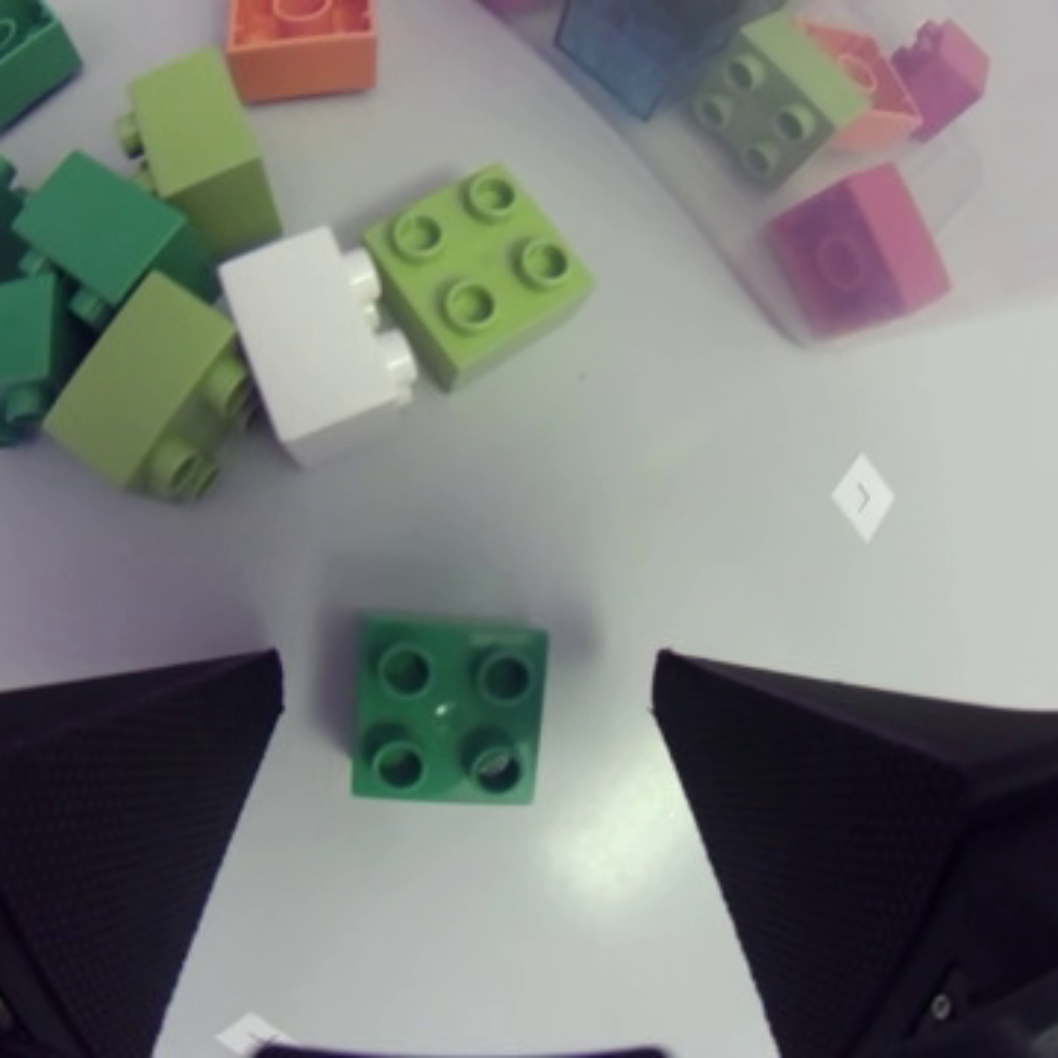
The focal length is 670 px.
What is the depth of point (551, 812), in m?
0.126
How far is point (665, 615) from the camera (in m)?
0.133
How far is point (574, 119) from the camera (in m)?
0.141
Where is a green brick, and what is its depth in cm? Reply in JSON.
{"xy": [486, 280], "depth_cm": 11.3}
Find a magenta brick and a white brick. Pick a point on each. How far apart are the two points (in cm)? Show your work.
Magenta brick: at (850, 239), depth ≈ 10.4 cm
White brick: at (336, 368), depth ≈ 9.7 cm
Offset across the image ≈ 9.5 cm
Depth offset = 10.4 - 9.7 = 0.7 cm
Total distance = √(offset across the image² + depth offset²) = √(9.5² + 0.7²) = 9.5 cm
